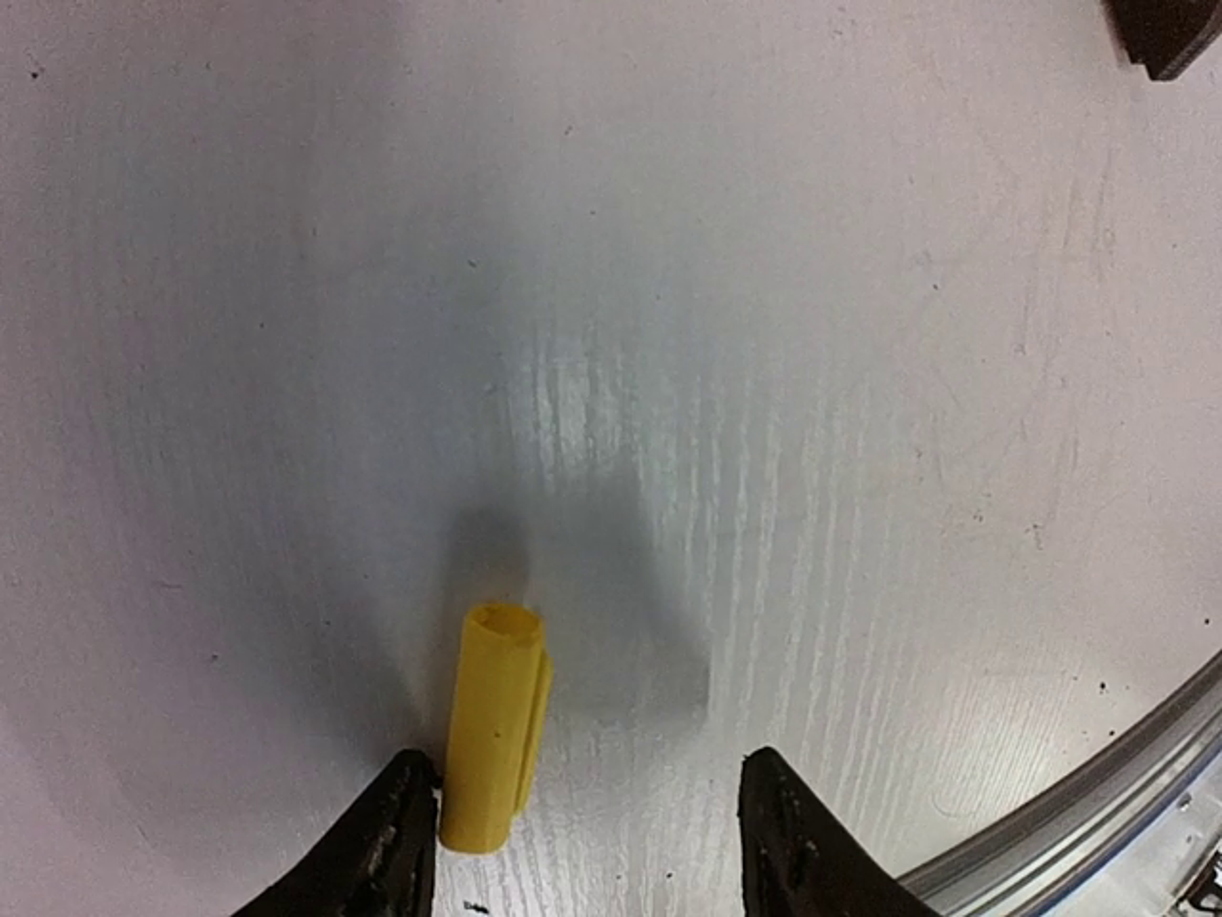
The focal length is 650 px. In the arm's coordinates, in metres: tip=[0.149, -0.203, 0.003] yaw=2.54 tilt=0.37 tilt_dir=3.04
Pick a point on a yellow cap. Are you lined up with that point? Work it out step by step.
Yellow cap: at (493, 726)
Going straight down, the gripper lands at: (578, 739)
Error right in the image ≈ -0.015 m
Error up in the image ≈ 0.014 m
Image right, in the arm's axes = (cos(yaw), sin(yaw)) = (cos(2.54), sin(2.54)) = (-0.824, 0.566)
Image up, in the arm's axes = (-sin(yaw), cos(yaw)) = (-0.566, -0.824)
Move = error right · image right + error up · image up = -0.015 · (-0.824, 0.566) + 0.014 · (-0.566, -0.824) = (0.004, -0.020) m
Target = tip + move = (0.149, -0.203) + (0.004, -0.020) = (0.153, -0.223) m
Distance to move = √(0.004² + (-0.020)²) = 0.02040 m
Lined up (within 0.02 m)? 0.02040 ≥ 0.02, so no
